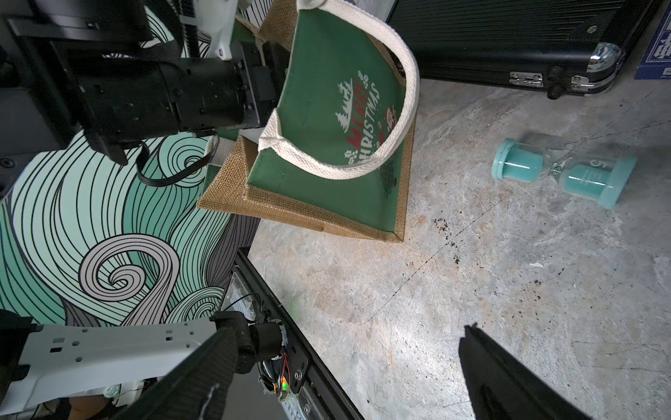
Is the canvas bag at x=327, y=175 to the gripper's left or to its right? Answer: left
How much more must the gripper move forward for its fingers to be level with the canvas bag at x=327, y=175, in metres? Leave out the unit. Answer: 0.130
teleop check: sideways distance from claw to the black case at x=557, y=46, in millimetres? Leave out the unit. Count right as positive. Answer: 203
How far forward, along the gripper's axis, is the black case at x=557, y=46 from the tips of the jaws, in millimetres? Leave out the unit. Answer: 202
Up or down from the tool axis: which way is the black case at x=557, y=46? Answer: up
